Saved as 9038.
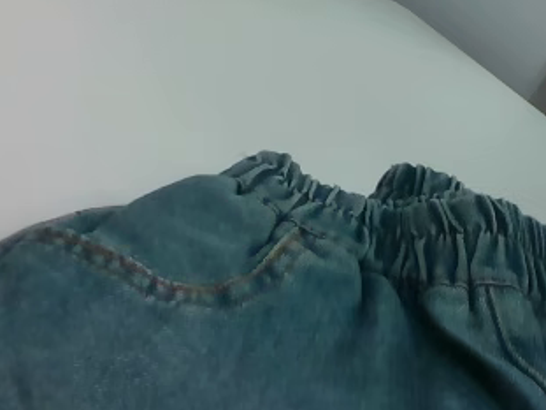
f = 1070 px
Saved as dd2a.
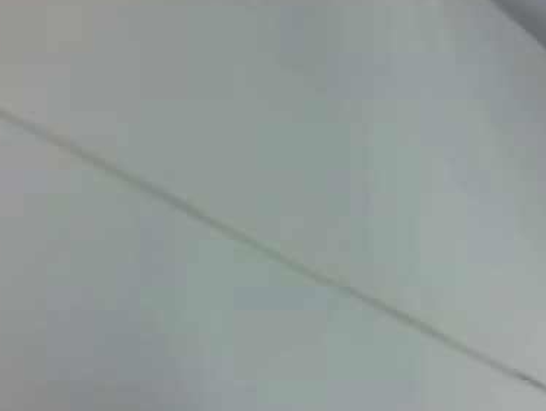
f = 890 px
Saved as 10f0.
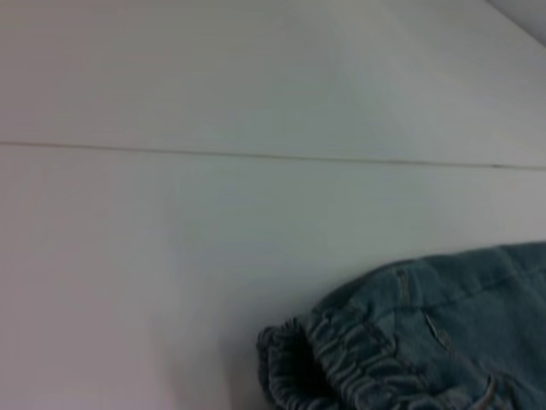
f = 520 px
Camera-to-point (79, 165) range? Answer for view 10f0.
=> 343 mm
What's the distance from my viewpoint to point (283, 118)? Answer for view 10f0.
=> 481 mm
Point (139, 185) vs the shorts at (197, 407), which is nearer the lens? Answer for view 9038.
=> the shorts at (197, 407)
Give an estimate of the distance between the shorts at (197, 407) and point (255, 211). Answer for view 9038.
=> 101 mm
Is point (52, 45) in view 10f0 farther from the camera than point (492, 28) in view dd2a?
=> no
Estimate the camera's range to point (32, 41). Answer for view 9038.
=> 504 mm
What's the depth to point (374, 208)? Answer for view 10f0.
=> 425 mm
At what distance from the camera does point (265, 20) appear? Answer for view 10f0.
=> 642 mm
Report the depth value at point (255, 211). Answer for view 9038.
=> 387 mm
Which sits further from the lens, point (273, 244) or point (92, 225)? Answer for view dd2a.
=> point (273, 244)
